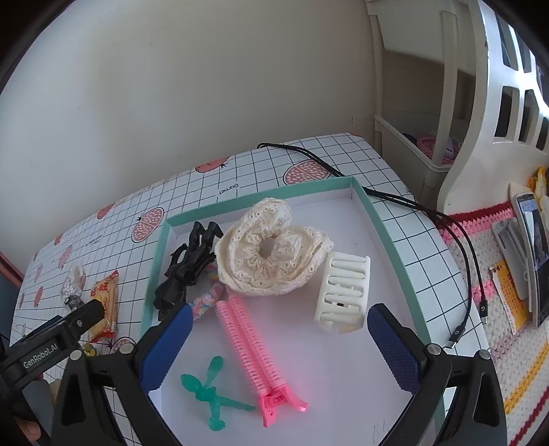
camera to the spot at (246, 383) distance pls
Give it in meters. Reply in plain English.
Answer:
In camera coordinates, the spot at (246, 383) has a depth of 0.136 m.
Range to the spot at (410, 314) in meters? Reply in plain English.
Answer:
The distance from the camera to the spot at (410, 314) is 0.133 m.
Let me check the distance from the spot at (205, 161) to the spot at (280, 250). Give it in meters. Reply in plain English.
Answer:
distance from the spot at (205, 161) to the spot at (280, 250) is roughly 0.373 m
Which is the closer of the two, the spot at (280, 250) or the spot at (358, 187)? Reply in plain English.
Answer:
Out of the spot at (280, 250) and the spot at (358, 187), closest to the camera is the spot at (280, 250).
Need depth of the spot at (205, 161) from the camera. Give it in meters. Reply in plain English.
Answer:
The spot at (205, 161) sits 0.429 m from the camera.
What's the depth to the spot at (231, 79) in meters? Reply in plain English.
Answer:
The camera is separated from the spot at (231, 79) by 0.298 m.
